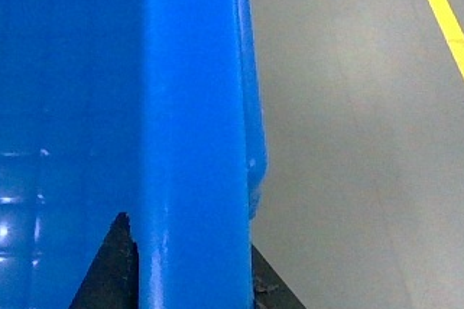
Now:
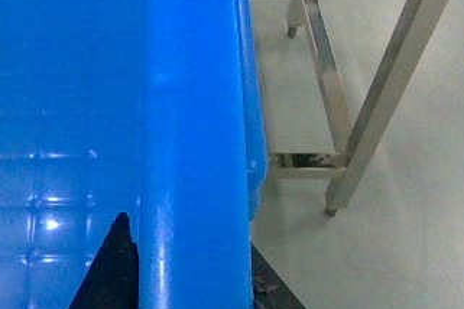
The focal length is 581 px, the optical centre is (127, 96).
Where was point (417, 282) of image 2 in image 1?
[324, 299]
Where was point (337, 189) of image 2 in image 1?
hidden
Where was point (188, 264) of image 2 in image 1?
on the gripper
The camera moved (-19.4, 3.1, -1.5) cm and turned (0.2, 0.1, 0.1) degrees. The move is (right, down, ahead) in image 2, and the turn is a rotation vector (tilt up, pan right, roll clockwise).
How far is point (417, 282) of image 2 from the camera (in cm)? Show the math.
Match in image 1: (324, 299)
Lens distortion: small
Corrected for the turn = (324, 299) rotated by (-0.2, -0.1, -0.1) degrees = (323, 301)
Parallax in x = 323 - 417 = -94 px
Pixels from centre = 323 - 127 = 196 px
Depth = (focal length * move right - pixels from centre * move ahead) / parallax = (581 * (-19.4) - 196 * (-1.5)) / (-94) = (-11271.4 - (-294)) / (-94) = -10977.4 / (-94) = 116.8 cm
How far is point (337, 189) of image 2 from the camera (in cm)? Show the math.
Match in image 1: hidden, so can't triangulate
Depth by eye ≈ 120.5 cm
